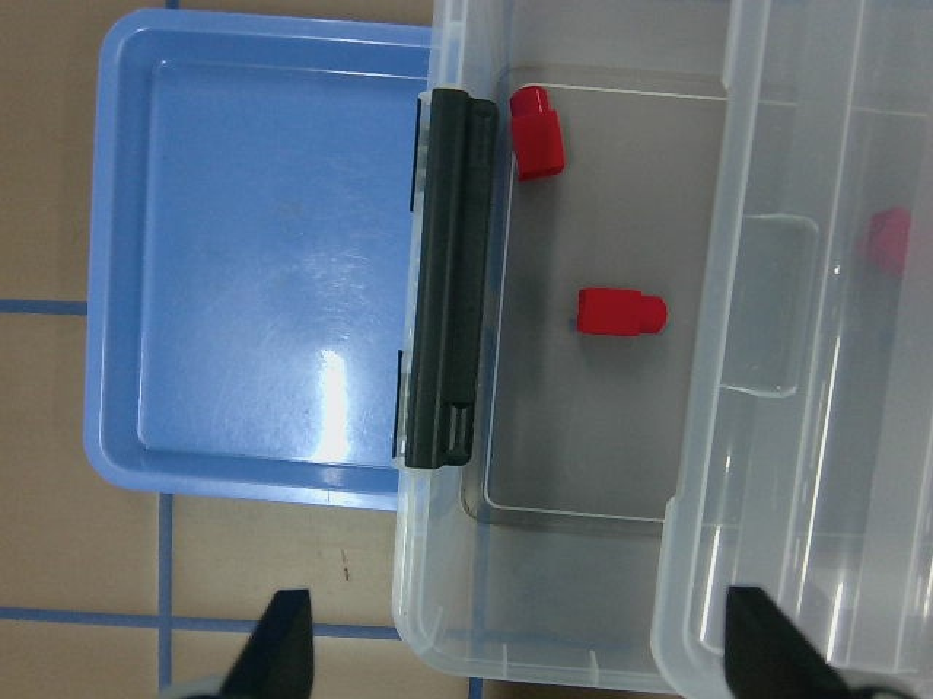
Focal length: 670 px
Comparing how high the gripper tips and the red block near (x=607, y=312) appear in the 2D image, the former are lower.
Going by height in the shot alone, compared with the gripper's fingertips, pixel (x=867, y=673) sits lower.
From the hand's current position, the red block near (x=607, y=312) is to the right.
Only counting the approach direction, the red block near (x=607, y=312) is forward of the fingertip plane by 0.300 metres.
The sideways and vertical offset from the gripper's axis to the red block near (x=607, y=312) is 0.080 metres right and 0.053 metres up.
